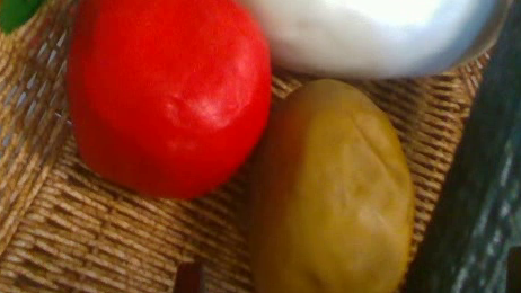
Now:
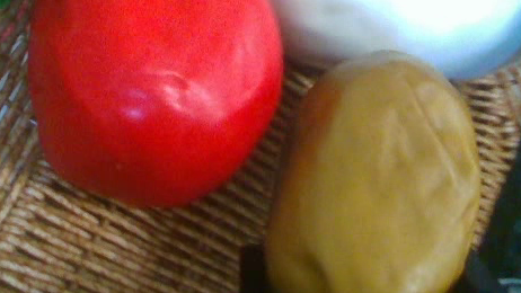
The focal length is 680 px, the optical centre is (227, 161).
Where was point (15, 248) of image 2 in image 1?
[45, 219]
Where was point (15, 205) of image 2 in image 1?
[44, 184]
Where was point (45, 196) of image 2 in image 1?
[69, 176]
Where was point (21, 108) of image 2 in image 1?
[47, 103]
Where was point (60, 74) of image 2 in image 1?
[82, 76]
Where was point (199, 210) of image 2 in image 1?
hidden
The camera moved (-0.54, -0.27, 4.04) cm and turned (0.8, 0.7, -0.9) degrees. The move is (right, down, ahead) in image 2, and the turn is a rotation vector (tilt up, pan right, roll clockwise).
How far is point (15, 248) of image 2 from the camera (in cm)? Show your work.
Match in image 1: (45, 219)
Lens distortion: small
Without the rotation = (45, 219) rotated by (-0.8, -0.7, 0.9) degrees = (35, 226)
Disparity in y = 226 - 248 = -22 px
Pixels from centre = 226 - 161 = 65 px
Depth = (focal length × move down - pixels from centre × move ahead) / disparity = (680 × (-0.27) - 65 × 4.04) / (-22) = (-183.6 - 262.6) / (-22) = -446.2 / (-22) = 20.3 cm
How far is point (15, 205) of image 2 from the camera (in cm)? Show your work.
Match in image 1: (44, 184)
Lens distortion: small
Without the rotation = (44, 184) rotated by (-0.8, -0.7, 0.9) degrees = (35, 191)
Disparity in x = 35 - 15 = 20 px
Pixels from centre = 35 - 227 = -192 px
Depth = (focal length × move right - pixels from centre × move ahead) / disparity = (680 × (-0.54) - (-192) × 4.04) / 20 = (-367.2 - (-775.68)) / 20 = 408.48 / 20 = 20.4 cm
